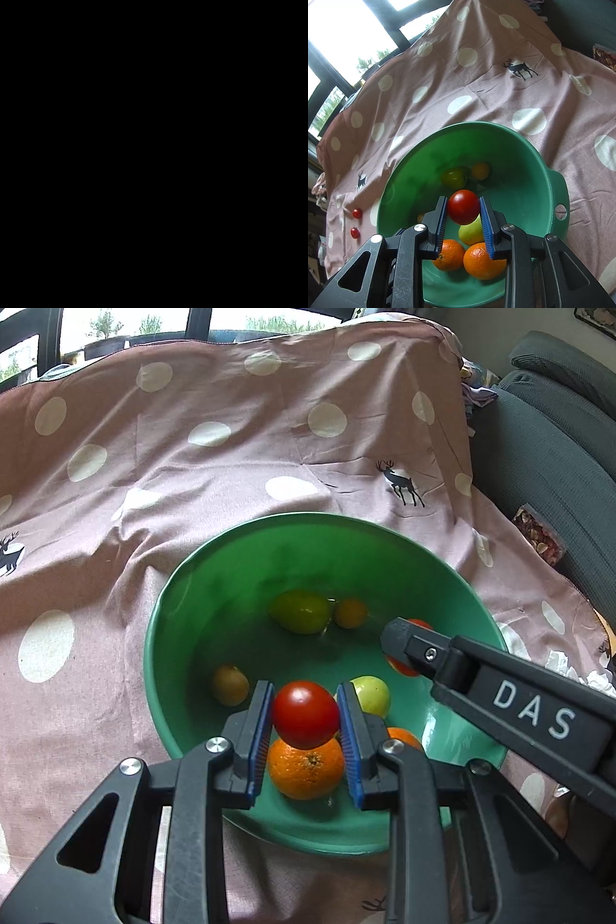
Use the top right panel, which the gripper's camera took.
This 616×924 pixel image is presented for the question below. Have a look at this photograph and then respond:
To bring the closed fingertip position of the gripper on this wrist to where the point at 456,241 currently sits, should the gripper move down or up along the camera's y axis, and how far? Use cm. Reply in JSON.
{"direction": "down", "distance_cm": 7.0}

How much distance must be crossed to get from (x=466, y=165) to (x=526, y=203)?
10.6 centimetres

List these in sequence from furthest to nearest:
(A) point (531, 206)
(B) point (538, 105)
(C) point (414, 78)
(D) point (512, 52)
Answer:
(C) point (414, 78), (D) point (512, 52), (B) point (538, 105), (A) point (531, 206)

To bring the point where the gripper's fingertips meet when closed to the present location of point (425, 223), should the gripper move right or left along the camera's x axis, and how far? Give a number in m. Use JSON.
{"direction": "left", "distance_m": 0.026}

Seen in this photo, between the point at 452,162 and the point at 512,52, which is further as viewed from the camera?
the point at 512,52

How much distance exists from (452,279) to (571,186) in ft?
0.621

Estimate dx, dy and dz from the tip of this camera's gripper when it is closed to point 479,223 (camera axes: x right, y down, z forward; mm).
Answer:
(15, 30, 16)

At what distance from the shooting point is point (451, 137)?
19.4 cm

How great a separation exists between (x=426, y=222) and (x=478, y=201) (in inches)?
1.87

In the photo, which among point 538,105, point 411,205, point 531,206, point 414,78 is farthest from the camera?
point 414,78

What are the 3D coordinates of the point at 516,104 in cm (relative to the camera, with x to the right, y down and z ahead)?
(10.7, -9.9, 26.4)

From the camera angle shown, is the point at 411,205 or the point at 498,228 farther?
the point at 411,205

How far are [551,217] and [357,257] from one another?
0.389ft

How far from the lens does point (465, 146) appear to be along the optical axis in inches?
8.02

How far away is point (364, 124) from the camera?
1.606 ft

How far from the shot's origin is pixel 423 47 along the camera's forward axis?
41.5 centimetres

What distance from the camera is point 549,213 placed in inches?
3.24

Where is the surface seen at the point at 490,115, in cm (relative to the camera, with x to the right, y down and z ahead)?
(5.4, -7.6, 27.3)

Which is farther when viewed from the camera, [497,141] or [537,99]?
[537,99]

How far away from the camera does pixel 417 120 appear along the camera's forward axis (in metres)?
0.392

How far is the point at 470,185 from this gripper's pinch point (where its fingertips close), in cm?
8.2

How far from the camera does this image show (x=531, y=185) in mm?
140

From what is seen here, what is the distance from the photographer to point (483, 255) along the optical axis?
4.45 inches

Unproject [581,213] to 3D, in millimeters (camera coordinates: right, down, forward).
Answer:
(139, 66, 116)

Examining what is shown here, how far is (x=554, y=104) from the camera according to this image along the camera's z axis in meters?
0.231

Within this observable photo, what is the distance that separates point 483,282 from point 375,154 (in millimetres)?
455

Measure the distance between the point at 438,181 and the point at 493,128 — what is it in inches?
5.07
